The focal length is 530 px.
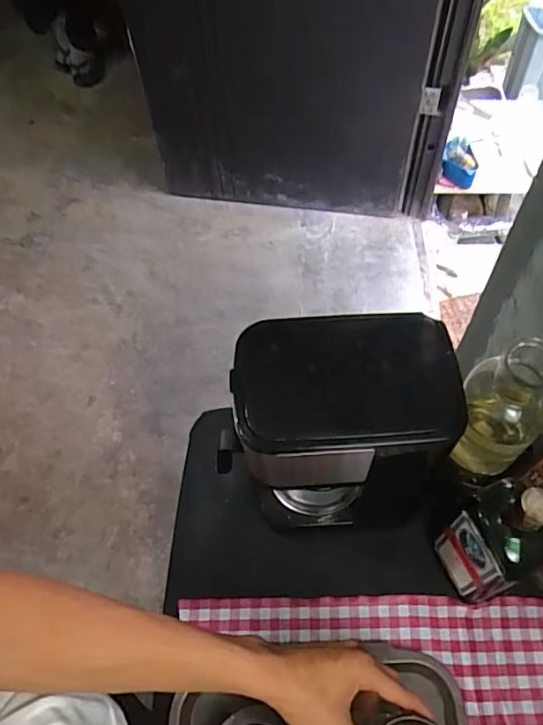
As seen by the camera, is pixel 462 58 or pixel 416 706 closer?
pixel 416 706

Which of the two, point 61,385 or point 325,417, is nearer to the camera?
point 325,417

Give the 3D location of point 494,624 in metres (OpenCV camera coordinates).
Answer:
(0.255, 0.299, 0.551)

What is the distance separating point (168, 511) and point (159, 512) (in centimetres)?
2.5

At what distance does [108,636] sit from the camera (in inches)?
14.25

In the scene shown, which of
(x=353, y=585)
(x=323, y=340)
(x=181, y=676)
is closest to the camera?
(x=181, y=676)

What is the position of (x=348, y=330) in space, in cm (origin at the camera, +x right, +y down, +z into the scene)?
(7.3, -2.7, 48.7)

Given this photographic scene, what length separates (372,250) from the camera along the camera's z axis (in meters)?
1.80

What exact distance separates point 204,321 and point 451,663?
4.083 feet

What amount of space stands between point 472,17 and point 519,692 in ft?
7.14

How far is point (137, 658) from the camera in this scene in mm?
364

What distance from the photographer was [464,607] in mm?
556

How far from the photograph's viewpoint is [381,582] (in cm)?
59.1

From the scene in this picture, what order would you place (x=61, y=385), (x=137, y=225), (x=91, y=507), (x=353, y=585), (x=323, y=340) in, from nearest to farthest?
1. (x=323, y=340)
2. (x=353, y=585)
3. (x=91, y=507)
4. (x=61, y=385)
5. (x=137, y=225)

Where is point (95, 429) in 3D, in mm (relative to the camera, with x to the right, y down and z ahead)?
(-467, 189, 1462)

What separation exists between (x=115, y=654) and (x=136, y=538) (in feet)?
3.32

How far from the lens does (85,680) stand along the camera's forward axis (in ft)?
1.16

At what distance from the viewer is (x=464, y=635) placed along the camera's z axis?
0.54m

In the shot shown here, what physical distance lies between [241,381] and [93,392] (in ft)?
3.87

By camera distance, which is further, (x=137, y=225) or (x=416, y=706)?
(x=137, y=225)

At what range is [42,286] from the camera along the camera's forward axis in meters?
1.70

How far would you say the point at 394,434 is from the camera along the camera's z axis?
42.1 cm

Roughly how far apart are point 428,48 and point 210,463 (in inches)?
77.45
